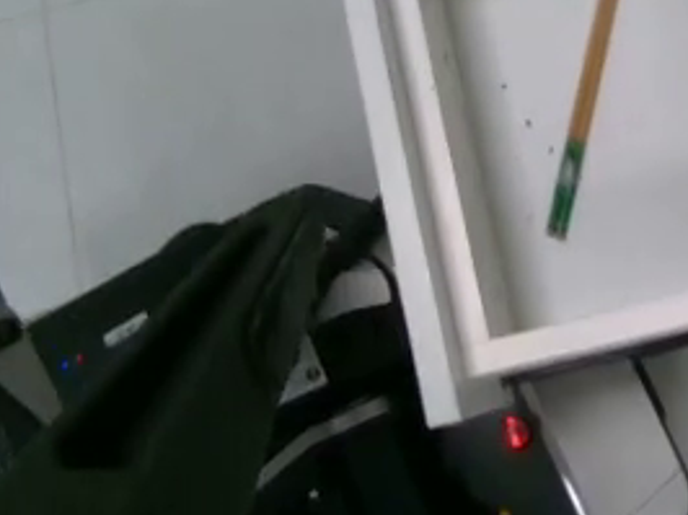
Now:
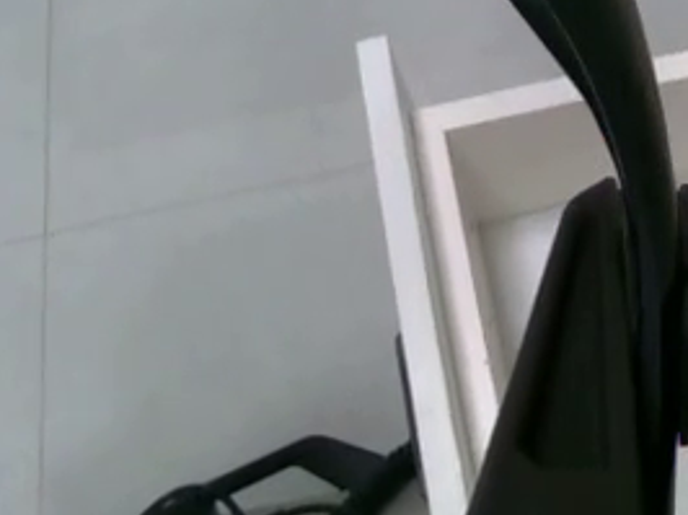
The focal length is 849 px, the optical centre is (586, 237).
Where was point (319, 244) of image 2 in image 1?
[305, 14]
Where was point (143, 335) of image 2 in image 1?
[148, 102]
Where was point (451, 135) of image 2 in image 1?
out of view
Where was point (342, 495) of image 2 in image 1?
[333, 233]
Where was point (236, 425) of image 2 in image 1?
[242, 183]
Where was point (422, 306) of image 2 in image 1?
[372, 37]
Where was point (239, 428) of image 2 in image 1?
[244, 185]
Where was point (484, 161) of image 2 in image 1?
out of view
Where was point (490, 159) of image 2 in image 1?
out of view
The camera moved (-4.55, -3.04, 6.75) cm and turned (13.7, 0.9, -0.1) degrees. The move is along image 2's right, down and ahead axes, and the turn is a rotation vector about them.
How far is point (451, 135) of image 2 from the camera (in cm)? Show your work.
Same point in image 1: out of view, so can't triangulate
Depth by eye ≈ 48.7 cm
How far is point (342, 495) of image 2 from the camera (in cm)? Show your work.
Same point in image 1: (333, 233)
Lens distortion: small
Without the rotation = (333, 233) rotated by (-13.7, -0.9, 0.1) degrees = (311, 440)
Disparity in y = 440 − 495 = -55 px
Pixels from centre = 440 − 237 = 203 px
Depth = (focal length × move down − pixels from centre × move ahead) / disparity = (849 × (-3.04) − 203 × 6.75) / (-55) = (-2580.96 − 1370.25) / (-55) = -3951.21 / (-55) = 71.8 cm
